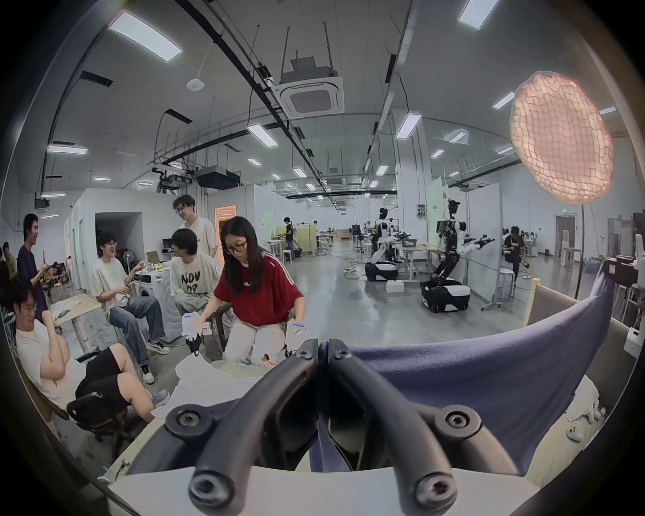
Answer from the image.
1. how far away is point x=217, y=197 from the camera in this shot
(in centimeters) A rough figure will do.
about 651 centimeters
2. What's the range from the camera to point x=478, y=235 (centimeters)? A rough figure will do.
about 241 centimeters
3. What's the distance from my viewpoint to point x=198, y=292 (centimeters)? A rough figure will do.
about 147 centimeters
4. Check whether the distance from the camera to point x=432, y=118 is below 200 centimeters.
no
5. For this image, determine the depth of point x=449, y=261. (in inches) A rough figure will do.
about 89 inches
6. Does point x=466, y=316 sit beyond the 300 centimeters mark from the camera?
no
